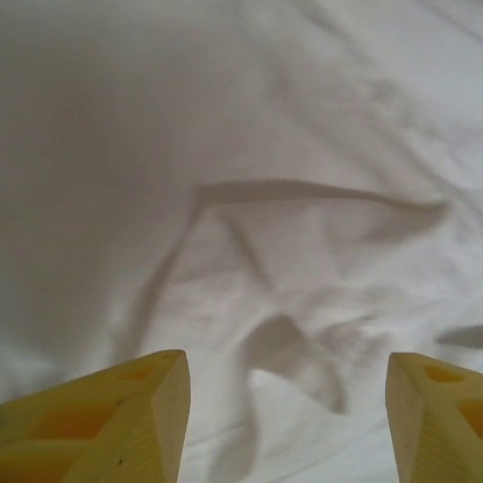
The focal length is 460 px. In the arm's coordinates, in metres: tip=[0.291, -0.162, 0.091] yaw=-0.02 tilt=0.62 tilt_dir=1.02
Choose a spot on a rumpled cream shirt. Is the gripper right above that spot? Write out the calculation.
Rumpled cream shirt: at (293, 158)
Spot straight below the gripper: (211, 313)
Offset right in the image ≈ 0.032 m
Offset up in the image ≈ 0.059 m
Image right, in the arm's axes = (cos(yaw), sin(yaw)) = (cos(-0.02), sin(-0.02)) = (1.000, -0.020)
Image up, in the arm's axes = (-sin(yaw), cos(yaw)) = (0.020, 1.000)
Move = offset right · image right + offset up · image up = 0.032 · (1.000, -0.020) + 0.059 · (0.020, 1.000) = (0.033, 0.058) m
Target = tip + move = (0.291, -0.162) + (0.033, 0.058) = (0.324, -0.104) m
Length of the move = √(0.033² + 0.058²) = 0.067 m
Lined up (within 0.02 m)? 0.067 ≥ 0.02, so no
